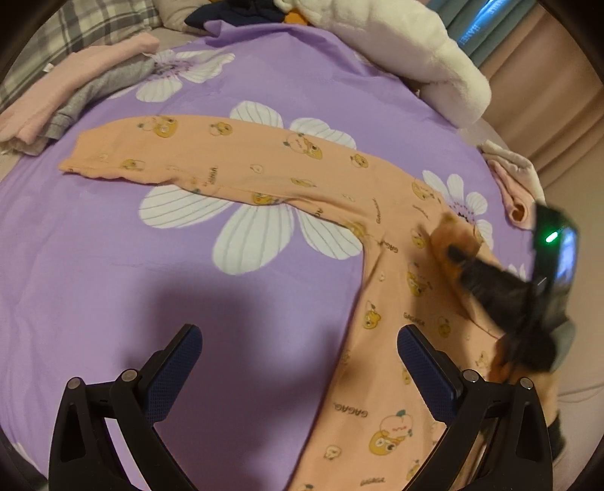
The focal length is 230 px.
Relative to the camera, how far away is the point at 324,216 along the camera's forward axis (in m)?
0.219

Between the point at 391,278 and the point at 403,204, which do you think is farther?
the point at 403,204

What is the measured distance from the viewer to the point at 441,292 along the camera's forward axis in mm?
245

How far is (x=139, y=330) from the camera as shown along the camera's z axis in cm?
12.6

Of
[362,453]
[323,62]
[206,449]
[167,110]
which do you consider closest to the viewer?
[206,449]

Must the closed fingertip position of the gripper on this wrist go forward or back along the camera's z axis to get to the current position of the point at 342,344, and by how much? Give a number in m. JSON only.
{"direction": "forward", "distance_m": 0.047}

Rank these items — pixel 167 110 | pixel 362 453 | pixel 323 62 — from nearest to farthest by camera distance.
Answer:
1. pixel 362 453
2. pixel 167 110
3. pixel 323 62

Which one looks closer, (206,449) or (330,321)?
(206,449)

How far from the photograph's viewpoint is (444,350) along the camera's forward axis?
213 millimetres

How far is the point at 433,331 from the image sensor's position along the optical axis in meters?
0.217

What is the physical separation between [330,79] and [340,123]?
12.8 cm

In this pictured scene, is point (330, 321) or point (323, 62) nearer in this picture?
point (330, 321)

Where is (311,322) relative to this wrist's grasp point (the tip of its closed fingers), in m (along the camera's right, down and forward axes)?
(0.008, 0.014, 0.045)

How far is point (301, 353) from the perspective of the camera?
16.3 cm

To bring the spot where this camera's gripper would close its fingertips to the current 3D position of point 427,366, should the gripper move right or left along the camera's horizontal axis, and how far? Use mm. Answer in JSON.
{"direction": "right", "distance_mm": 51}

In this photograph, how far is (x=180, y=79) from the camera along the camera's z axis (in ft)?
0.769

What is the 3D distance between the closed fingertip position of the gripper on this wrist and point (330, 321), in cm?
5.9

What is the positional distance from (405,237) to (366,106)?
0.906 feet

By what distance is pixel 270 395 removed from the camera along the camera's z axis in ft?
0.466

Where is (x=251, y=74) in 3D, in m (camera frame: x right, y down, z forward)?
(-0.075, -0.277, 0.263)

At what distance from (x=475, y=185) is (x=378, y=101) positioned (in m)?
0.284

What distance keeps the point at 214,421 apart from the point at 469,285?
8.60 inches

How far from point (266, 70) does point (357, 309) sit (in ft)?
1.191

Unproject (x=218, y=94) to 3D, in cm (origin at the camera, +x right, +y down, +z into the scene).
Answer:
(-11.2, -22.5, 24.5)

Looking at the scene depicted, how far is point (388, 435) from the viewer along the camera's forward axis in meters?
0.147

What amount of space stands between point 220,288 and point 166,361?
0.294ft

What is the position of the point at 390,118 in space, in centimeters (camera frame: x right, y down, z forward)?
(17.0, -26.8, 36.2)
